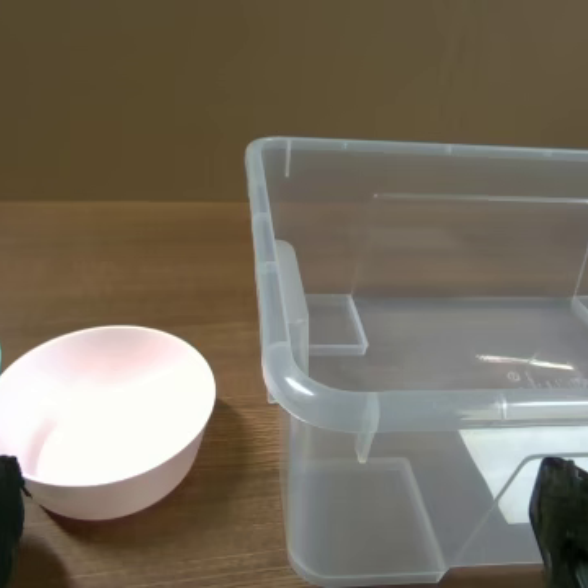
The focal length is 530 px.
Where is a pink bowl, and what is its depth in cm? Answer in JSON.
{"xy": [100, 402], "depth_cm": 33.0}
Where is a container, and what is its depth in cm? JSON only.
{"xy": [528, 301], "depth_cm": 46.2}
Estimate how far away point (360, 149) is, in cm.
38.3
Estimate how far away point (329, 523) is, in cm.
21.6
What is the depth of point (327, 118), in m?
0.58
